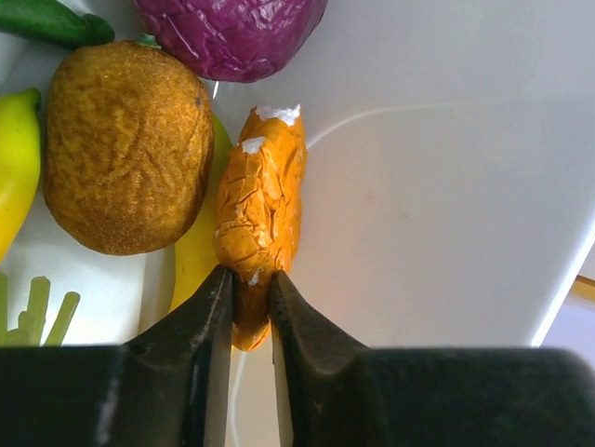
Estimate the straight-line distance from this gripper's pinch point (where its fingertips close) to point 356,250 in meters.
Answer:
0.05

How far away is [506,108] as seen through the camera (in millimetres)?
134

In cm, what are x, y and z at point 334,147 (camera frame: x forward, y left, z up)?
(16.6, -1.4, 3.1)

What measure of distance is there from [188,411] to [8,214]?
75 mm

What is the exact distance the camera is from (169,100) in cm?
10.6

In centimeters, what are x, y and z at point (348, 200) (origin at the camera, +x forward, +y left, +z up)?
(16.7, -2.0, 0.9)

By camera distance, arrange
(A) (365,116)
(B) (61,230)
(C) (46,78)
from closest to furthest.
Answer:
(C) (46,78)
(B) (61,230)
(A) (365,116)

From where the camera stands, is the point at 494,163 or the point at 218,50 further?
the point at 494,163

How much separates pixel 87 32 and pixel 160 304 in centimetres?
12.0

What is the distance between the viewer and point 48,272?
5.30 inches

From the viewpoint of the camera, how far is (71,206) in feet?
0.35

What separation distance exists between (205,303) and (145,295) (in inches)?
3.55

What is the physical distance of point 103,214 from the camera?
108mm

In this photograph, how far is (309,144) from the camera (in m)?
0.17

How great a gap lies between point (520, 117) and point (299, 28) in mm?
74

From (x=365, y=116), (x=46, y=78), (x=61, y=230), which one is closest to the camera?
(x=46, y=78)

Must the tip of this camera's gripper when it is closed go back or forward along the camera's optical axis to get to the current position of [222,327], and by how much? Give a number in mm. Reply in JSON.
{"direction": "back", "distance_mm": 49}

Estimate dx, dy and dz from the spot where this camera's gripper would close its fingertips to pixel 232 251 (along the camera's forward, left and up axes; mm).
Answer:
(-26, 3, 11)

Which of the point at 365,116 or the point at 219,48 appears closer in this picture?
the point at 219,48

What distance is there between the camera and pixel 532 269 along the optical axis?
138 mm

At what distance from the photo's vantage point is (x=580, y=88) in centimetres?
12.4

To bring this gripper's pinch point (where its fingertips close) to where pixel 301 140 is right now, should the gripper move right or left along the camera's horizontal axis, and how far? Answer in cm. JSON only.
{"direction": "right", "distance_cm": 1.8}

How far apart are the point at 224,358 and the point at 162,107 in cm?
6.8

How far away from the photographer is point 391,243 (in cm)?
16.1

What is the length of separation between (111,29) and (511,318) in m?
0.16

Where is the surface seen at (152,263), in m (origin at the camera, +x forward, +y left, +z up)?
(0.175, 0.066, -0.018)
